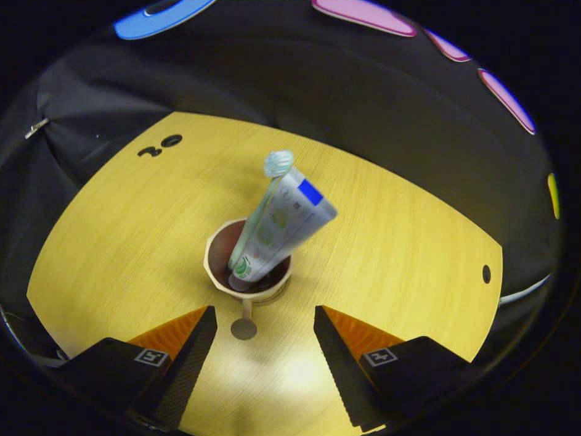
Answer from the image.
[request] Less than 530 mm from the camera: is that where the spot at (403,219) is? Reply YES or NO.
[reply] YES.
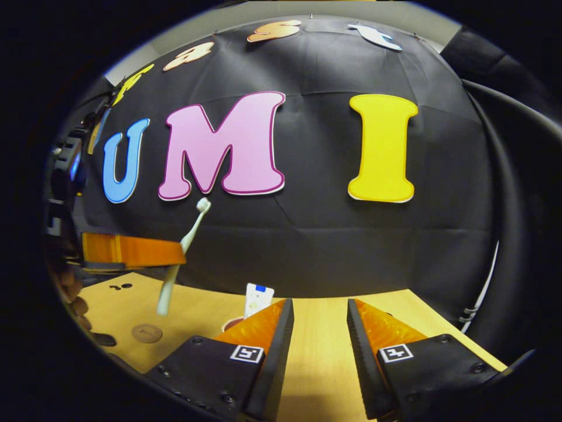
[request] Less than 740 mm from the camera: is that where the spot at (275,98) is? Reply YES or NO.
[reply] YES.
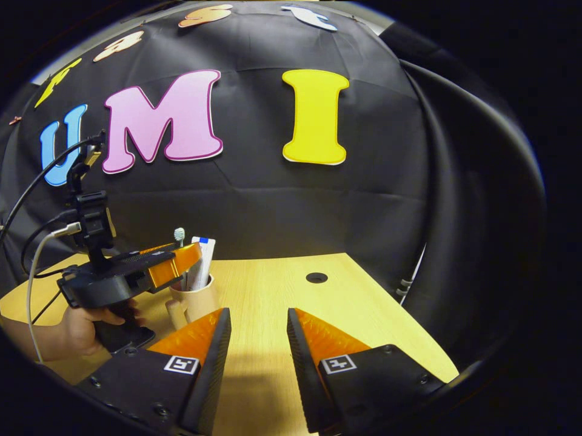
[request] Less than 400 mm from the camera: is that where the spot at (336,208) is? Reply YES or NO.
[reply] NO.
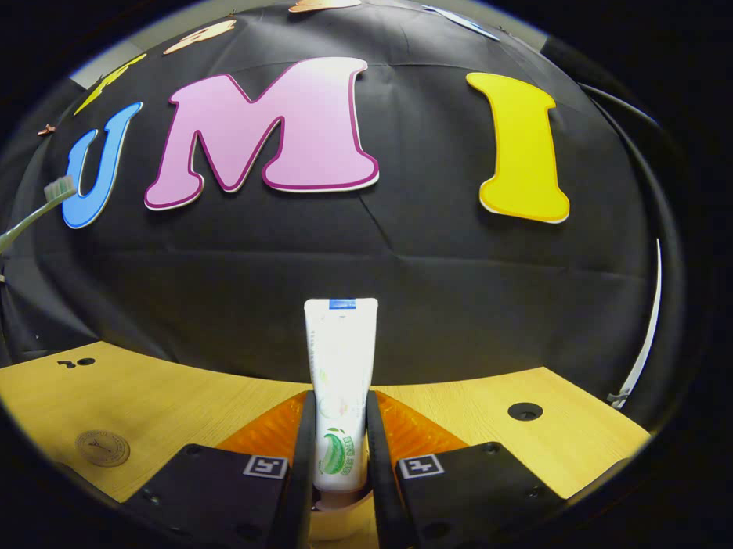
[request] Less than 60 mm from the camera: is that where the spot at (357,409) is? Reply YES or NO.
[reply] NO.
